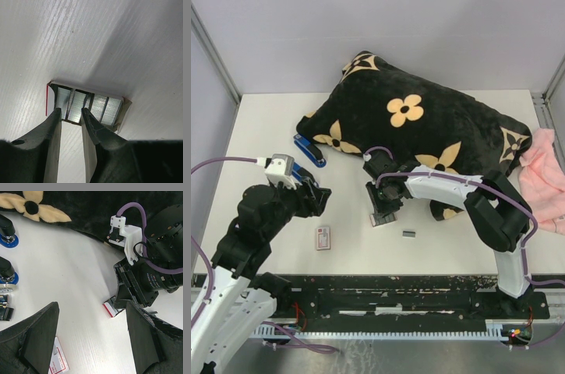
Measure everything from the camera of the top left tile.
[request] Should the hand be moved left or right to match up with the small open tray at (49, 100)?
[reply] left
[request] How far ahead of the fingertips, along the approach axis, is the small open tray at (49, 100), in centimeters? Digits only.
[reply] 1.4
